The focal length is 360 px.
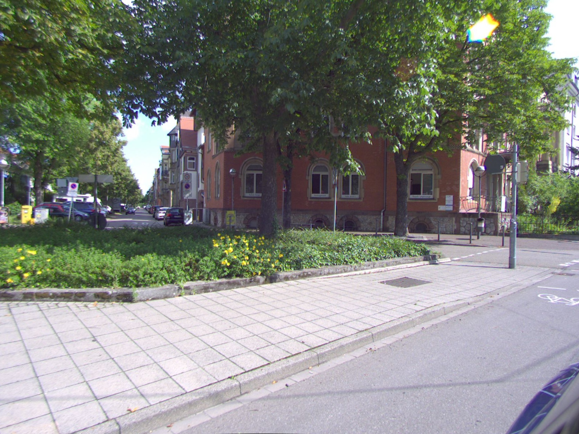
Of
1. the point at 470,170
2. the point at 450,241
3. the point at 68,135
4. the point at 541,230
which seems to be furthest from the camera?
the point at 68,135

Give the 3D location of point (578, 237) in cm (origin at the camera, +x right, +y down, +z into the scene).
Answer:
(1560, 109, 2074)

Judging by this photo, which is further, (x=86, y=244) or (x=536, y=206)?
(x=536, y=206)

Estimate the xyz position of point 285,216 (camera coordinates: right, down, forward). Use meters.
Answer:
(-0.25, -0.04, 21.54)

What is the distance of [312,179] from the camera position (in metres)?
24.8

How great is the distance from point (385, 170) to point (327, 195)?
4040 mm

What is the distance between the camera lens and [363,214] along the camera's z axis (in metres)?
24.2

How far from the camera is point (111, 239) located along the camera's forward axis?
710cm

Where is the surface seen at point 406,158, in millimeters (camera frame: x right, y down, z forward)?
(6776, -3270, 21543)

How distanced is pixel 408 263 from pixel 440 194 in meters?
14.7

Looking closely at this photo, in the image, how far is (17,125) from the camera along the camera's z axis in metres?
34.9

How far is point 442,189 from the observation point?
23.1 m

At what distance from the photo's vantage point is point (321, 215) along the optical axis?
24539mm

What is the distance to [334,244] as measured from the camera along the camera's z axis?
9439mm

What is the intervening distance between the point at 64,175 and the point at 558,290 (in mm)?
58860

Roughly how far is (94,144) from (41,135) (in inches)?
270

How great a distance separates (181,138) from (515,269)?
4561cm

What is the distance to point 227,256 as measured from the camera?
6202 millimetres

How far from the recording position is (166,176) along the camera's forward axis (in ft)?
238

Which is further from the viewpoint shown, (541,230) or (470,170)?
(470,170)

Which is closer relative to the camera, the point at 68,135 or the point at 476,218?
the point at 476,218

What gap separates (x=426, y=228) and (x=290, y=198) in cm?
890

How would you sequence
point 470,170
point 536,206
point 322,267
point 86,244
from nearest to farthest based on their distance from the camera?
point 86,244 < point 322,267 < point 470,170 < point 536,206
